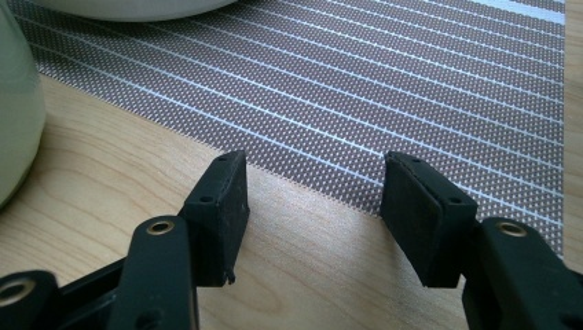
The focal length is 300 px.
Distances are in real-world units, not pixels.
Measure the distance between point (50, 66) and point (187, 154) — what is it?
0.291 feet

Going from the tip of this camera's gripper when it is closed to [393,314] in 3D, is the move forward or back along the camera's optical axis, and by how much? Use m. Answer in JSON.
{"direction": "back", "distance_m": 0.020}

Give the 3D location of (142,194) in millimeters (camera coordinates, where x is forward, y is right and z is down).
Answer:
(111, -55, 11)

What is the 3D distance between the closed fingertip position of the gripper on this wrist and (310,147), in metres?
0.017

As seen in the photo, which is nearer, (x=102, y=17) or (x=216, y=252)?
(x=216, y=252)

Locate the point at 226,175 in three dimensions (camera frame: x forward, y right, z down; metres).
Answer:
(0.080, -0.017, 0.003)

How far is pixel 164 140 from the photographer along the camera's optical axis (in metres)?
0.123

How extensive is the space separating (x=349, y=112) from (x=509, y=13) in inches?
4.86

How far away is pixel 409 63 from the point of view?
0.147 meters

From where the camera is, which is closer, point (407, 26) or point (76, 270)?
point (76, 270)

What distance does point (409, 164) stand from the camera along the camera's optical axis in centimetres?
8.5

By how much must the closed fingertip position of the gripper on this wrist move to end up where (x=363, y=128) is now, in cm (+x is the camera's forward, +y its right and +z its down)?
(1.5, 2.2, -2.2)

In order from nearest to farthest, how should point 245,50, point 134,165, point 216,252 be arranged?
point 216,252 < point 134,165 < point 245,50

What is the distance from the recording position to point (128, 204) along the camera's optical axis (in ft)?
0.357

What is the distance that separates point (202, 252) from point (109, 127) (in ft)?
0.285

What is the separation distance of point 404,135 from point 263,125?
6.0cm

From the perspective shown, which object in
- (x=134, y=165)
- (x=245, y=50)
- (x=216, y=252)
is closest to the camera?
(x=216, y=252)

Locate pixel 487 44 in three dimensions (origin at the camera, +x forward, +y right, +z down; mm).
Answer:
(155, 103, -63)

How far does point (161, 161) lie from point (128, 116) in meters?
0.030

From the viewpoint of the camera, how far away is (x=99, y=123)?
0.126 meters

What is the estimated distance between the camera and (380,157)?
0.120m

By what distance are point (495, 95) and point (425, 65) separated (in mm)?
35

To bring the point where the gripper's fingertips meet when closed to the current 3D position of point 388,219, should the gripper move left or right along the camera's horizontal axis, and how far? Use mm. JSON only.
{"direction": "right", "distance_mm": 24}

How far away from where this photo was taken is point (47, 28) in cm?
15.6

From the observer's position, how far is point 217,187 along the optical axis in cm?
7.3

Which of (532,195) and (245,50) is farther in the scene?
(245,50)

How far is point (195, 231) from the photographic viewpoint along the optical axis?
0.068 metres
